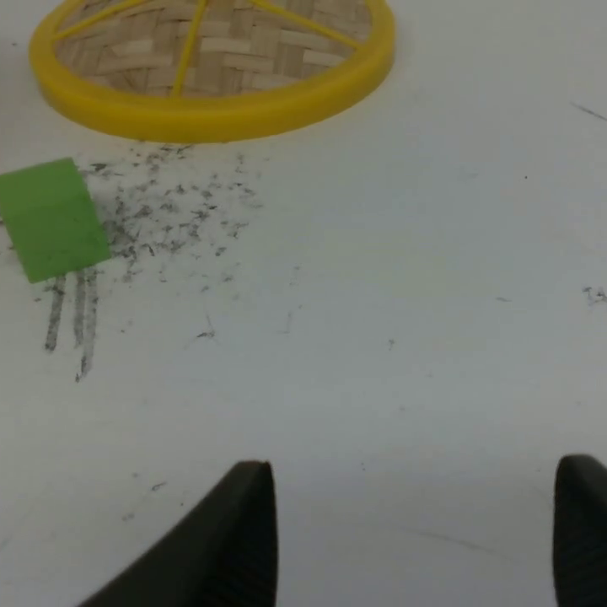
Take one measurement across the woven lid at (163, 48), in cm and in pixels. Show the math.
Physical size ≈ 17.5 cm
Edges: (55, 48), (355, 48)
Size in the image = 355 − 55 = 300 px
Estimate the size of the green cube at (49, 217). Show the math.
Physical size ≈ 4.6 cm
Edges: (30, 166), (70, 270)
Size in the image = √((70 − 30)² + (270 − 166)²) = 111 px
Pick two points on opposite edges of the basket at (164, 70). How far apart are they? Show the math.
Physical size ≈ 20.0 cm
Edges: (35, 71), (389, 71)
Size in the image = 389 − 35 = 354 px
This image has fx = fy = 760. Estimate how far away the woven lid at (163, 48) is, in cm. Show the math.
Depth = focal length × physical size / size in the image = 760 × 17.5 / 300 = 44.3 cm
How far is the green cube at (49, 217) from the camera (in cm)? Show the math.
Depth = focal length × physical size / size in the image = 760 × 4.6 / 111 = 31.5 cm
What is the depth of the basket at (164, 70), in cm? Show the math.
Depth = focal length × physical size / size in the image = 760 × 20.0 / 354 = 42.9 cm
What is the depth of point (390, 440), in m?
0.264
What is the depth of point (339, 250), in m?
0.341
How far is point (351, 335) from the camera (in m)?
0.302
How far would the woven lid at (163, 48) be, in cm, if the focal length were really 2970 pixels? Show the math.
Depth = focal length × physical size / size in the image = 2970 × 17.5 / 300 = 173.2 cm
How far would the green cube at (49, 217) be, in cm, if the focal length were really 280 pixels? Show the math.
Depth = focal length × physical size / size in the image = 280 × 4.6 / 111 = 11.6 cm
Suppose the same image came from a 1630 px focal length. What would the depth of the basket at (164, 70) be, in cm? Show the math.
Depth = focal length × physical size / size in the image = 1630 × 20.0 / 354 = 92.1 cm
